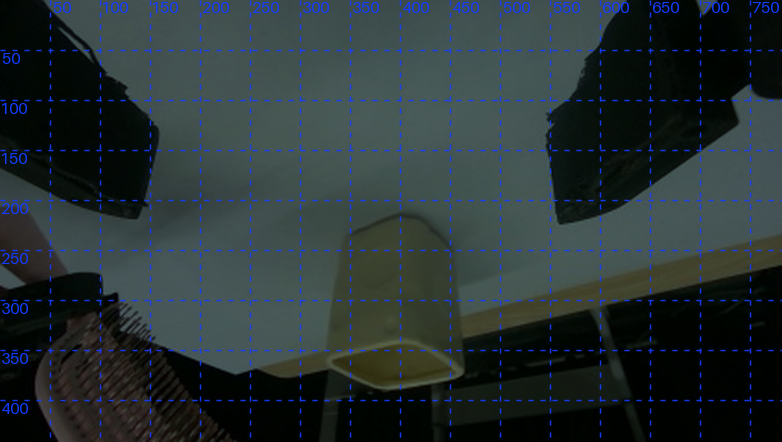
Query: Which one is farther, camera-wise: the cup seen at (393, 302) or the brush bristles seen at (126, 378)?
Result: The cup.
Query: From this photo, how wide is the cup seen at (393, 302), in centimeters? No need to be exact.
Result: Approx. 10cm.
